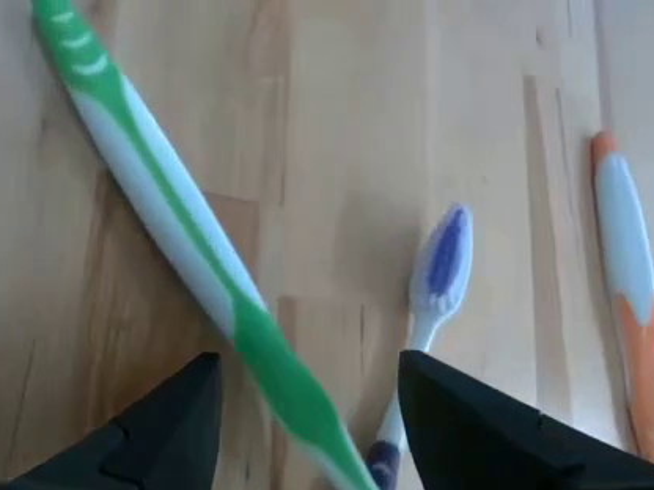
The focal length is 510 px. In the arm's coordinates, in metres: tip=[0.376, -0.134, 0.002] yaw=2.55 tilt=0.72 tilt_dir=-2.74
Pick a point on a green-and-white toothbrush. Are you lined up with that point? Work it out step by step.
Green-and-white toothbrush: pixel (183, 222)
Where the gripper would land if lowered vertically: (316, 368)
Error right in the image: about -0.031 m
Error up in the image: about 0.028 m
Image right, in the arm's axes = (cos(yaw), sin(yaw)) = (cos(2.55), sin(2.55)) = (-0.830, 0.558)
Image up, in the arm's axes = (-sin(yaw), cos(yaw)) = (-0.558, -0.830)
Move = error right * image right + error up * image up = -0.031 * (-0.830, 0.558) + 0.028 * (-0.558, -0.830) = (0.010, -0.041) m
New position = tip + move = (0.376, -0.134) + (0.010, -0.041) = (0.386, -0.175) m
Length of the move = sqrt(0.010^2 + (-0.041)^2) = 0.042 m
Lined up (within 0.02 m)? 0.042 >= 0.02, so no
